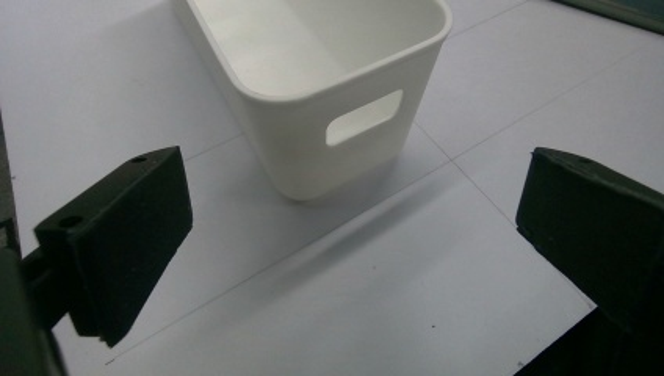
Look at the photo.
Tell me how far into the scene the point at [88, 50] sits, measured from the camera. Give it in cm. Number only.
28.1

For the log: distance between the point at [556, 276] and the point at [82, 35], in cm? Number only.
39.7

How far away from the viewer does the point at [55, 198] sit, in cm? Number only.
21.2

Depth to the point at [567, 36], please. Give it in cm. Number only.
27.3

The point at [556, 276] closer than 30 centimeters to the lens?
Yes

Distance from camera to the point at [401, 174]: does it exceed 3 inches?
Yes

